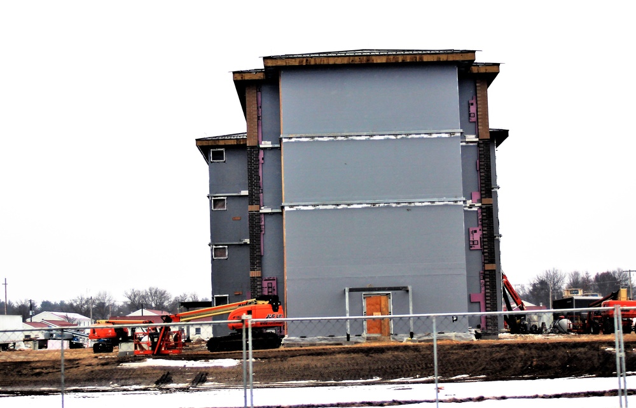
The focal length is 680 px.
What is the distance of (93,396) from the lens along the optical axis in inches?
693

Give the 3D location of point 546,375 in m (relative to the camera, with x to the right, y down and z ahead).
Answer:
(6.47, 4.86, 19.22)

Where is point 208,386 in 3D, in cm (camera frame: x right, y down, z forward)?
(-299, 501, 1864)

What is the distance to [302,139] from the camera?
118ft

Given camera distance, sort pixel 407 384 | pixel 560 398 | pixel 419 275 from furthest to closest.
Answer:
pixel 419 275, pixel 407 384, pixel 560 398

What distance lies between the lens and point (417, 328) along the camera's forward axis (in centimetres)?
3516

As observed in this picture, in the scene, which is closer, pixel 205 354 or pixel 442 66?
pixel 205 354

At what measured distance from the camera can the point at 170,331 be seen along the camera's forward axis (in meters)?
33.8

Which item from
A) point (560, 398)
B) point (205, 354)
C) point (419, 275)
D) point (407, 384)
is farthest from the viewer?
point (419, 275)

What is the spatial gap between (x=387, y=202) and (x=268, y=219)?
7.20 m

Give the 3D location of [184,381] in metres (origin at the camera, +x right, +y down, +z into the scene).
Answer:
(-3.89, 5.15, 19.73)

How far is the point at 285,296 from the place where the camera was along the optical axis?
1398 inches

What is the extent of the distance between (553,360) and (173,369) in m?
12.1

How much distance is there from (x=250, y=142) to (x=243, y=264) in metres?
10.4

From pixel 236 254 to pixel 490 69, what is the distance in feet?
65.9

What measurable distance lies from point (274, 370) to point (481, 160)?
21.6 m

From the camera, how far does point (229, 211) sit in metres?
46.2

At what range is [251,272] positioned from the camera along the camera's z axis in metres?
38.6

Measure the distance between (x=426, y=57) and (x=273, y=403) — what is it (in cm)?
2486

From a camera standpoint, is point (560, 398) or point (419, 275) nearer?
point (560, 398)

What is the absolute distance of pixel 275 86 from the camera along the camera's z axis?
1508 inches

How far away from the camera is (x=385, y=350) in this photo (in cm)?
2775
